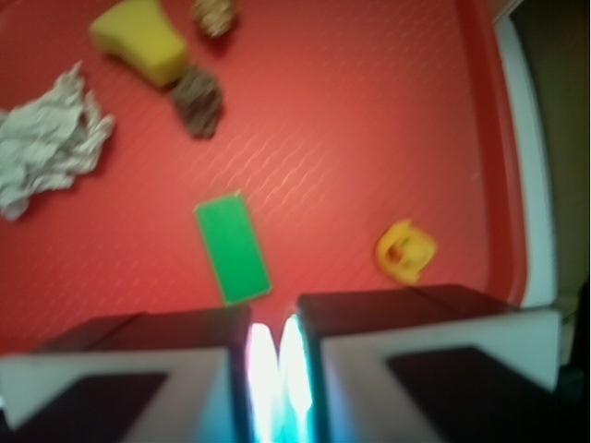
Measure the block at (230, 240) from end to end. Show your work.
True size ≈ 6.3 cm
Opposite edges: (216, 199), (250, 298)
Apparent size = √((250 − 216)² + (298 − 199)²) = 105 px
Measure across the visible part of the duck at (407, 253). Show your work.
True size ≈ 3.2 cm
Opposite edges: (382, 236), (425, 265)
Apparent size = √((425 − 382)² + (265 − 236)²) = 52 px
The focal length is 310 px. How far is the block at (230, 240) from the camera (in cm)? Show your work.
Depth = focal length × true size / apparent size = 310 × 6.3 / 105 = 18.6 cm
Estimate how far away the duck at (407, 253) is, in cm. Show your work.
Depth = focal length × true size / apparent size = 310 × 3.2 / 52 = 19.1 cm
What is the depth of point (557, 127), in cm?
20.3
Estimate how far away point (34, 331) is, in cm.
18.5
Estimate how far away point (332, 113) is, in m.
0.201
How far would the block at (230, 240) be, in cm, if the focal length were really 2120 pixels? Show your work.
Depth = focal length × true size / apparent size = 2120 × 6.3 / 105 = 127.2 cm
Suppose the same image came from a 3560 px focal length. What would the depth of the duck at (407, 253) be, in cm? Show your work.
Depth = focal length × true size / apparent size = 3560 × 3.2 / 52 = 219.1 cm
